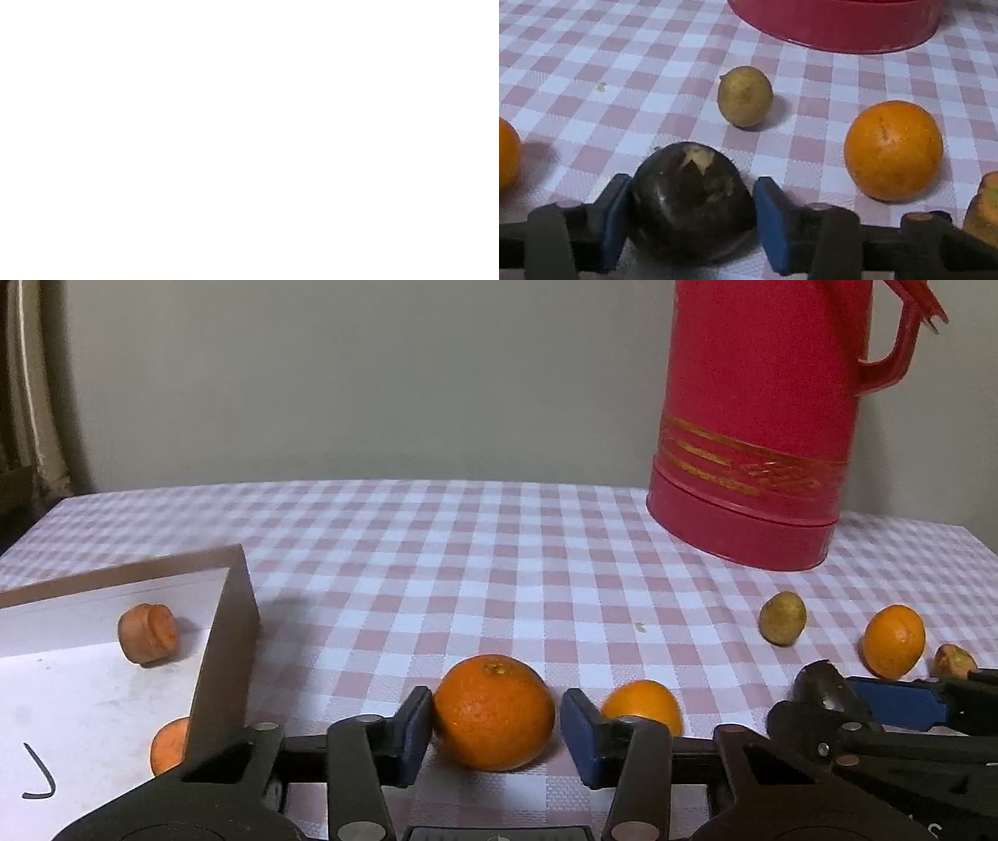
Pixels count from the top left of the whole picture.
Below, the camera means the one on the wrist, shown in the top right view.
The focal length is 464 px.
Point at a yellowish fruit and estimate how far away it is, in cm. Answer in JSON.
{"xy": [744, 96], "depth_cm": 19.4}
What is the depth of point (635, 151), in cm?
19.8
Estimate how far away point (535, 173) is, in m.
0.187
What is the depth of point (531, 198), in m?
0.175
